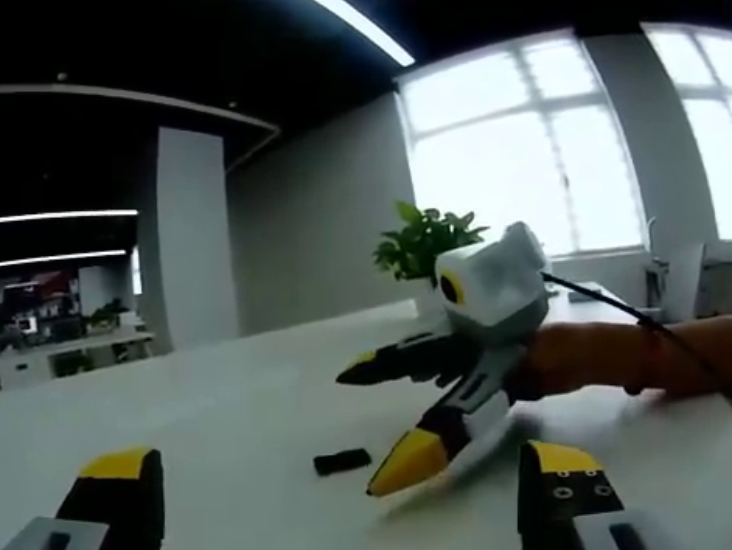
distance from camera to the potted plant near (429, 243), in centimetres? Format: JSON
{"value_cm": 91}

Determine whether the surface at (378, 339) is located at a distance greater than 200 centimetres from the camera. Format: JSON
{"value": false}

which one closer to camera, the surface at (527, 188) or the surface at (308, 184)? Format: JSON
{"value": "surface at (527, 188)"}

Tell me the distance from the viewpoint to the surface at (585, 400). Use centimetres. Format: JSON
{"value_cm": 25}

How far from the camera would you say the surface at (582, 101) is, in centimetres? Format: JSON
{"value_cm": 165}

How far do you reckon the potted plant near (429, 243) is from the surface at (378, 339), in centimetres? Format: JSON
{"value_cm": 35}

